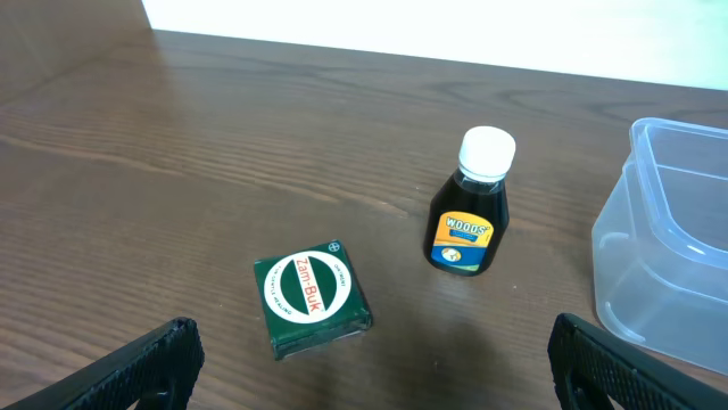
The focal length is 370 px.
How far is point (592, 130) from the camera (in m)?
0.433
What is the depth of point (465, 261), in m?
0.268
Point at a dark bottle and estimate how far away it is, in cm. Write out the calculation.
Position in the image: (469, 205)
Edge pixels: (440, 189), (507, 211)
Span in the image = √((507 − 440)² + (211 − 189)²) = 71 px
True span ≈ 4.6 cm
Depth = focal length × true span / span in the image = 370 × 4.6 / 71 = 24.0 cm
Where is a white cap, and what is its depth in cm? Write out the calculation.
Position in the image: (489, 142)
Edge pixels: (479, 180), (493, 128)
Span in the image = √((493 − 479)² + (180 − 128)²) = 54 px
True span ≈ 3.2 cm
Depth = focal length × true span / span in the image = 370 × 3.2 / 54 = 21.9 cm
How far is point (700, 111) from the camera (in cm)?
47.1
